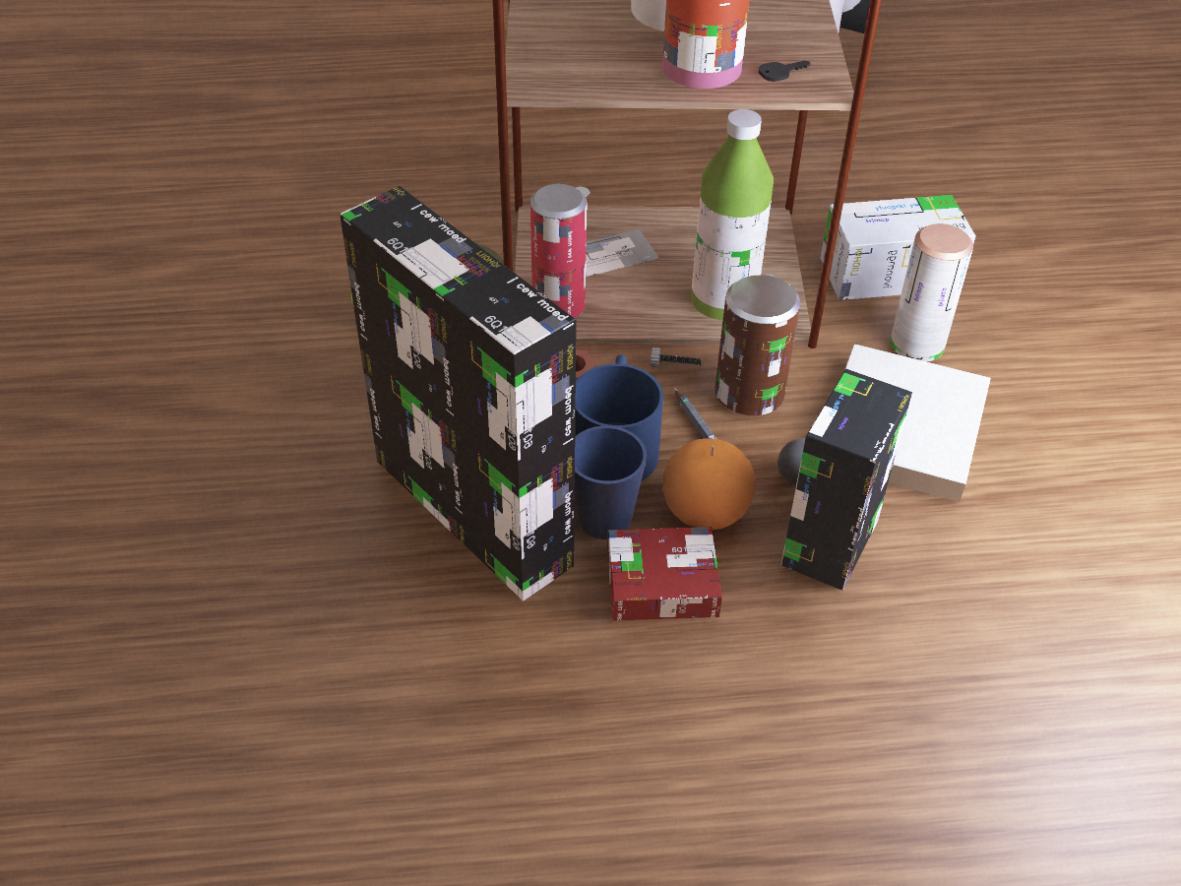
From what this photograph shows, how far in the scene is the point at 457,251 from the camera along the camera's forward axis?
94.5 centimetres

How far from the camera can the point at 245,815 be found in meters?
0.933

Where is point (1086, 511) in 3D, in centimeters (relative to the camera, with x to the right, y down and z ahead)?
(43.5, 6.0, 114.5)

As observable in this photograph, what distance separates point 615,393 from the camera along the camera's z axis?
3.869 feet

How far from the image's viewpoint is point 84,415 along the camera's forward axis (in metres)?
1.208

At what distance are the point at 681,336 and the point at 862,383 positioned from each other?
296mm

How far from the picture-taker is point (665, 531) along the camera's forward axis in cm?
108.6

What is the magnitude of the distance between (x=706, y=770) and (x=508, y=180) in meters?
0.530

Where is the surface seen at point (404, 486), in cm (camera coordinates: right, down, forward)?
(-16.5, 3.9, 115.1)

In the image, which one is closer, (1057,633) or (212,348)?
(1057,633)

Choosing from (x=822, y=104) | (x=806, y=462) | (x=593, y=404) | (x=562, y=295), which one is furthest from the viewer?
(x=562, y=295)

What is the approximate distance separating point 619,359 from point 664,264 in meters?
0.229

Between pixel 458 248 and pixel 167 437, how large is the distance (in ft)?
1.319

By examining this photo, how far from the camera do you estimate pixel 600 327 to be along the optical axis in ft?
4.248

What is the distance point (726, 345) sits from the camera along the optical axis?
1175 millimetres

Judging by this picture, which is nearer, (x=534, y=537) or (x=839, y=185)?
(x=534, y=537)

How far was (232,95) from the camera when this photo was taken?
159.0 cm

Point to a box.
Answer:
[466,387]
